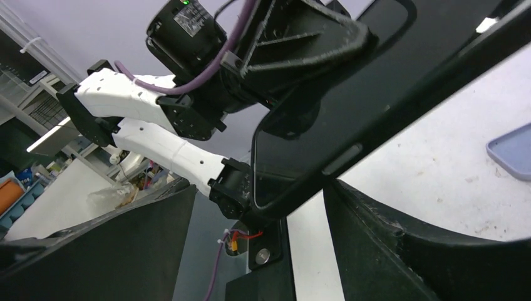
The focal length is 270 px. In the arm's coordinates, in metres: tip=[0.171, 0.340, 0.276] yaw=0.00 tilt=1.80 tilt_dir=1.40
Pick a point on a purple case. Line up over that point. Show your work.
Purple case: at (510, 147)
Going straight down, the gripper lands at: (258, 183)
Gap right in the image: about 0.216 m
Gap up in the image: about 0.185 m
Image right, in the arm's axes = (cos(yaw), sin(yaw)) = (cos(0.00), sin(0.00)) = (1.000, 0.000)
Image up, in the arm's axes = (-sin(yaw), cos(yaw)) = (0.000, 1.000)
Move = gap right * image right + gap up * image up = 0.216 * (1.000, 0.000) + 0.185 * (0.000, 1.000) = (0.216, 0.185) m
Goal = tip + move = (0.171, 0.340) + (0.216, 0.185) = (0.387, 0.525) m
Length of the move = sqrt(0.216^2 + 0.185^2) = 0.284 m
Lined up before the move (within 0.02 m)? 0.284 >= 0.02, so no
